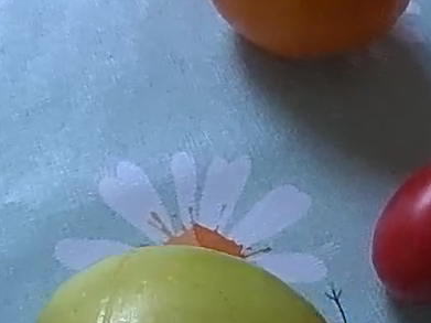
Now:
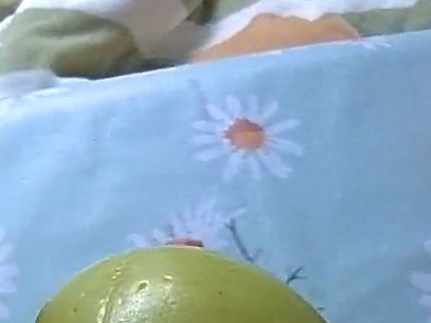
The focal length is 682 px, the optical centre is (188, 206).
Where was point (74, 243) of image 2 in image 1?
out of view
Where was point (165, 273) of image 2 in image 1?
moved
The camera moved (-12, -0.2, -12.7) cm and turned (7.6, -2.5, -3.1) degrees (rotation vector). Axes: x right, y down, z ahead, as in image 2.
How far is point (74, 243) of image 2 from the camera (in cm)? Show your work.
Match in image 1: out of view, so can't triangulate
Depth ≈ 28.4 cm
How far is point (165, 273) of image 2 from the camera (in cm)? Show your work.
Match in image 1: it moved, so can't triangulate
Depth ≈ 9.7 cm
